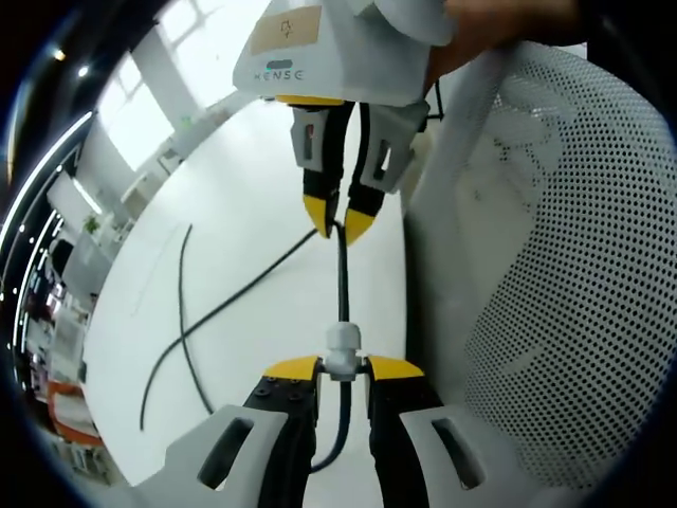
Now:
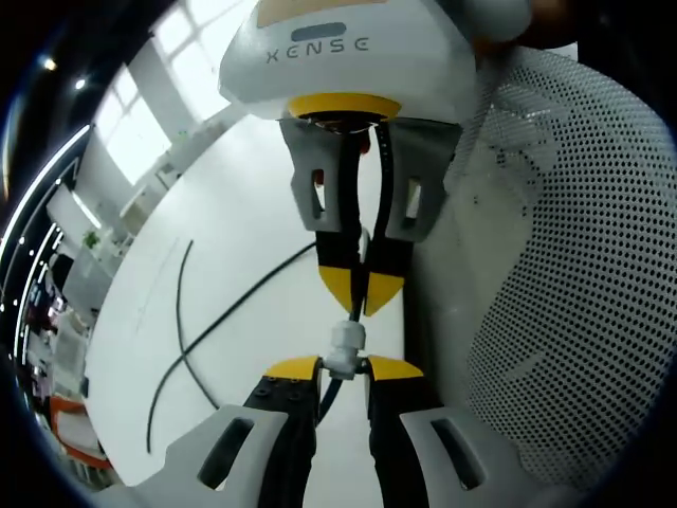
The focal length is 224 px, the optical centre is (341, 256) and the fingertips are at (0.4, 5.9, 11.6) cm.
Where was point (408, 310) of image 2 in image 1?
[410, 299]
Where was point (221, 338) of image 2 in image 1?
[224, 321]
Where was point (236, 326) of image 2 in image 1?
[238, 309]
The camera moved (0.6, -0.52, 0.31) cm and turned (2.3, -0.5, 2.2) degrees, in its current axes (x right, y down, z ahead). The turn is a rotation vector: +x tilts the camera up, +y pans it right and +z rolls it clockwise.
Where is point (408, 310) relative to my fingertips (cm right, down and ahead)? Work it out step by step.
In image 1: (410, 299)
Lens distortion: small
Corrected for the turn = (410, 299) rotated by (-2.3, 0.5, -2.2) degrees = (415, 306)
Parallax in x = 415 - 408 = 7 px, too small to triangulate
Estimated depth: about 22.2 cm
Right of the camera: about 7.0 cm
Down from the camera: about 5.6 cm
From the fingertips = (right, down, depth) - fingertips = (7.0, 5.6, 22.2) - (0.4, 5.9, 11.6) = (6.6, -0.3, 10.6) cm
If I closed now, would that point be between the fingertips? no
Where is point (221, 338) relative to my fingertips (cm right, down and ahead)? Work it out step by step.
In image 1: (224, 321)
Lens distortion: too large to triangulate
Estimated depth: about 26.3 cm
Right of the camera: about -16.6 cm
Down from the camera: about 11.2 cm
From the fingertips = (right, down, depth) - fingertips = (-16.6, 11.2, 26.3) - (0.4, 5.9, 11.6) = (-17.0, 5.3, 14.7) cm
If I closed now, would that point be between the fingertips? no
